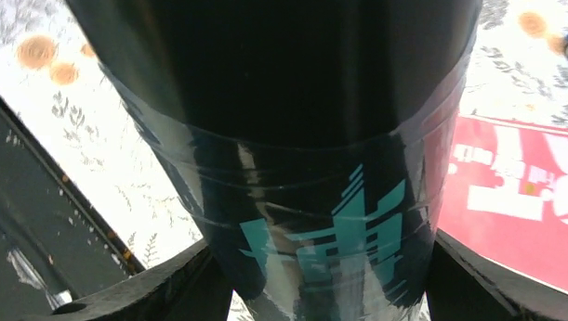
How far into the scene is the surface at <200, 299>, counting from the camera, in meters? Return JSON.
Answer:
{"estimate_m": 0.110}
How far off is the surface at <208, 181> from whoever took this picture, in meters? Return JSON.
Answer:
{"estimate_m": 0.077}
What's the distance between the surface at <86, 114> and the surface at <125, 253>, in meters? Return JSON.
Answer:
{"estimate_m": 0.153}
Estimate the camera's range to the surface at <229, 216>. [meters] Return JSON.
Answer:
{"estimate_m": 0.083}
How far is the surface at <229, 216> located from the surface at <468, 84>, in meters? Return JSON.
Answer:
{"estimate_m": 0.441}
